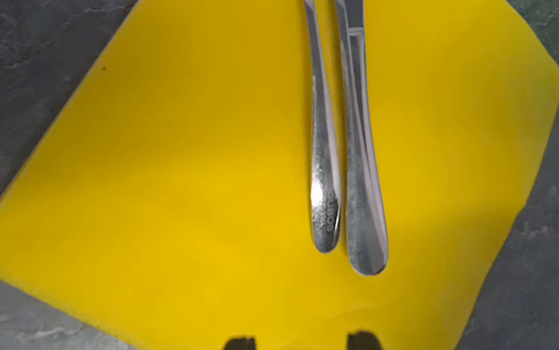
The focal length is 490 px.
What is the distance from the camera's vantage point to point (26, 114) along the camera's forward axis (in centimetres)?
16.3

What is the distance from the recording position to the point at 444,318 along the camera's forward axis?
0.785 ft

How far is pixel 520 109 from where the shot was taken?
0.243 m

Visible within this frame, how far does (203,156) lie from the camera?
0.185 meters

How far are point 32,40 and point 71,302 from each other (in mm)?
83

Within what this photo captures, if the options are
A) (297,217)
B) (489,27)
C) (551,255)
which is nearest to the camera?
(297,217)

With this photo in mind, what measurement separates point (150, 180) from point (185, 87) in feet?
0.110

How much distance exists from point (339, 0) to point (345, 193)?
0.076 meters

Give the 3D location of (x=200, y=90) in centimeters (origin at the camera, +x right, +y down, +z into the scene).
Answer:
(-2.9, -3.0, 18.1)

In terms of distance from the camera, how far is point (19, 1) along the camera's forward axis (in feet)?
0.512

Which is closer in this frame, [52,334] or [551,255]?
[52,334]

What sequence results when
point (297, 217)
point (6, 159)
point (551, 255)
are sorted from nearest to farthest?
1. point (6, 159)
2. point (297, 217)
3. point (551, 255)

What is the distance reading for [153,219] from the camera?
18.2 cm

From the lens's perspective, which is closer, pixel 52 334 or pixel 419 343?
pixel 52 334

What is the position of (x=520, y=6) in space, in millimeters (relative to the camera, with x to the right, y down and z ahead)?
(123, -80, 236)

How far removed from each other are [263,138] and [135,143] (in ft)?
0.158

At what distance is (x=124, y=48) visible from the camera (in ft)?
0.555

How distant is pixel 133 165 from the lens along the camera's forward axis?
176 mm

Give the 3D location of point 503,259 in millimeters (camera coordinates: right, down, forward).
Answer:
(112, 38, 252)

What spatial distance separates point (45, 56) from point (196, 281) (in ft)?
0.302

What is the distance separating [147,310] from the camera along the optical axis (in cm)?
18.6

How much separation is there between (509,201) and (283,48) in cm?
13.9

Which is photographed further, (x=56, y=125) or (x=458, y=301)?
(x=458, y=301)
